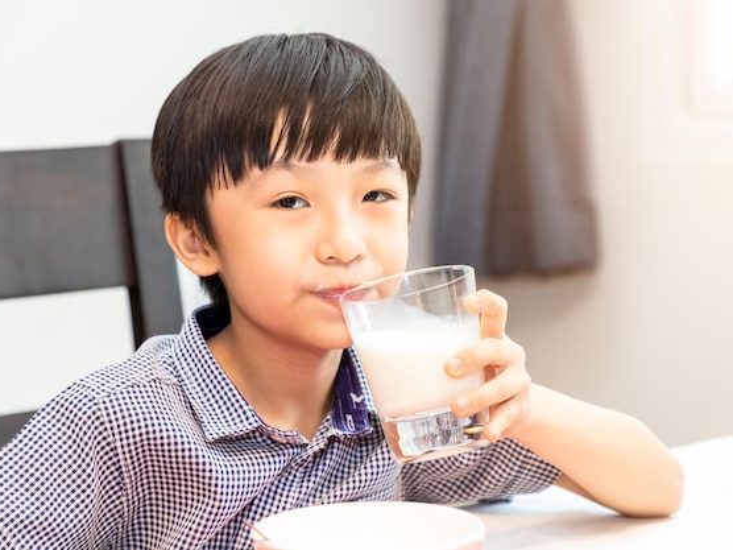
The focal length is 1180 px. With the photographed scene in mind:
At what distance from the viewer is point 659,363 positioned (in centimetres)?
224

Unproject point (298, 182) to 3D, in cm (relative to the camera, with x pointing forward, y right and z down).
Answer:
(99, -6, -8)

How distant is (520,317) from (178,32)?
94 centimetres

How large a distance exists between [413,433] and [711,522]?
32 cm

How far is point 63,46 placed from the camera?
2.15m

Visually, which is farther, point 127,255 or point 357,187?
point 127,255

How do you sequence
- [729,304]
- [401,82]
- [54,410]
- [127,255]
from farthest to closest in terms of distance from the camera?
1. [401,82]
2. [729,304]
3. [127,255]
4. [54,410]

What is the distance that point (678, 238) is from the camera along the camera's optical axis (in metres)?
2.17

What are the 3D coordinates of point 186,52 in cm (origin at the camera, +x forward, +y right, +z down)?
(231, -35, -44)

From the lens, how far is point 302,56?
1.06m

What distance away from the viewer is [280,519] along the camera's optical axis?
72 cm

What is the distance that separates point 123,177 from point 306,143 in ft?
0.92

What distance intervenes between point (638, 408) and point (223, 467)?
146cm

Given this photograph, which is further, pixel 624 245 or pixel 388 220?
pixel 624 245

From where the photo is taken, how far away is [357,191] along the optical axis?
1.01 meters

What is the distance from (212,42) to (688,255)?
1.01 meters

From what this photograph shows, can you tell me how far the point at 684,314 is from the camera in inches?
85.7

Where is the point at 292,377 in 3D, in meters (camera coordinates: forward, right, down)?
(1.12, -0.07, 0.10)

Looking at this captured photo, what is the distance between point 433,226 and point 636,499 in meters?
1.63

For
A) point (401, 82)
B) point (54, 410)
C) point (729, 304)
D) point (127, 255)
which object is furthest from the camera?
point (401, 82)

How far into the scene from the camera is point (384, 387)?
0.84 meters

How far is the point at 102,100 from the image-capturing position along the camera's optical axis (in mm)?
2210
